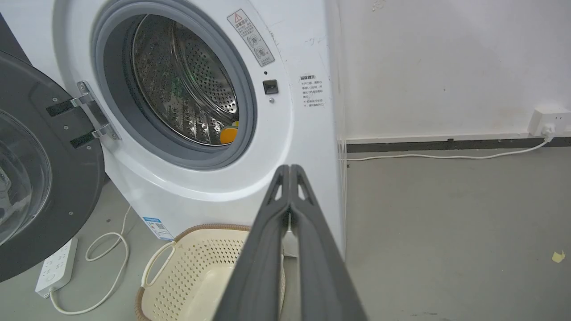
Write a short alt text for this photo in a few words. Open front-loading washing machine beside a basket
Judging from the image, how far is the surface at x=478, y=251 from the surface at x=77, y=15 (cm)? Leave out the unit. 99.6
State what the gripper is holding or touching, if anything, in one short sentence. The gripper's fingers are closed together and hold nothing visible.
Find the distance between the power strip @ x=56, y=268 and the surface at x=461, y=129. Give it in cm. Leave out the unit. 152.5
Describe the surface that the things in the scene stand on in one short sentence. They stand on a smooth grey floor next to a white wall.
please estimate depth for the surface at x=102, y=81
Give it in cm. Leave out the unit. 42.7
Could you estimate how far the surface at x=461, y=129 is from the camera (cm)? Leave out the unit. 79.3
